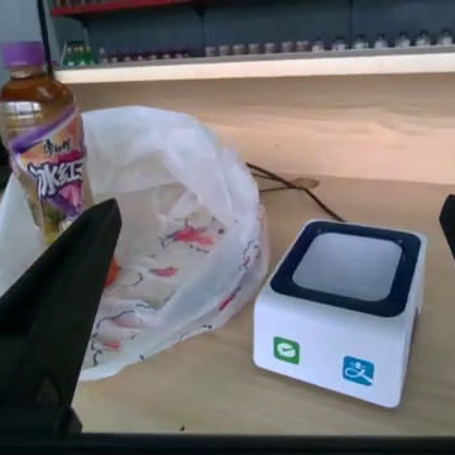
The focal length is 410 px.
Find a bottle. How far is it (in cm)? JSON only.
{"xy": [37, 114], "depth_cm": 31.4}
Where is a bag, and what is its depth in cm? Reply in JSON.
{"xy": [192, 250], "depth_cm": 44.8}
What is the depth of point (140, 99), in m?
0.654
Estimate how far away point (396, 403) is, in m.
0.244
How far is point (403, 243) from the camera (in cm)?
30.3
